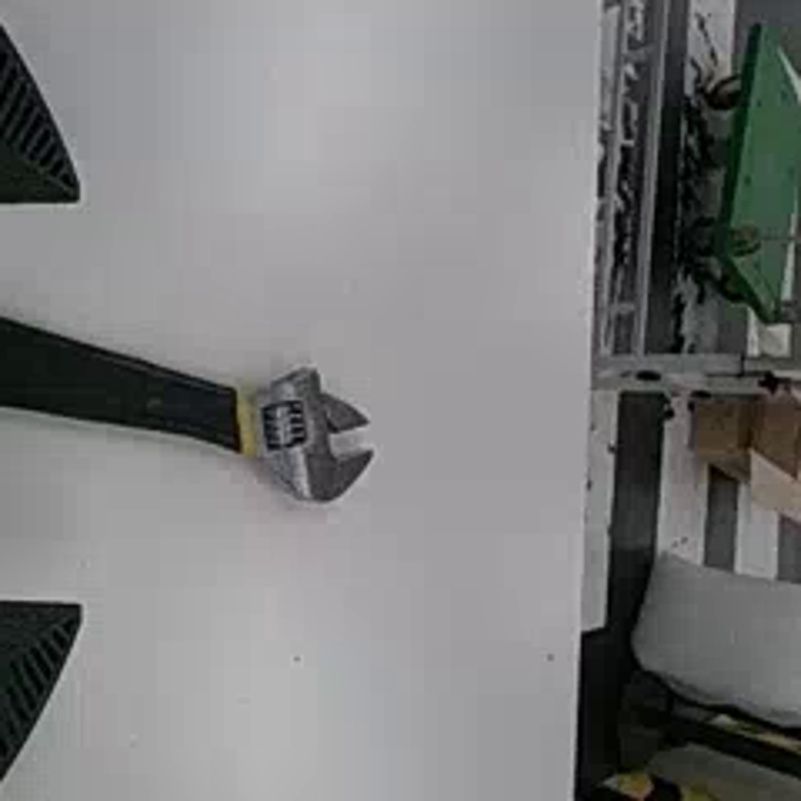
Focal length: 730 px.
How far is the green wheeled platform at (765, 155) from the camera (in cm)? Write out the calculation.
True span: about 90.6 cm
Endpoints: (746, 306), (780, 48)
Span in the image = sqrt((780 - 746)^2 + (306 - 48)^2) = 260 px
Depth = focal length * true span / span in the image = 730 * 90.6 / 260 = 254.4 cm
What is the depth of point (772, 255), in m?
2.314
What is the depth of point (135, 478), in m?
0.233
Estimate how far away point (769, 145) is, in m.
2.353
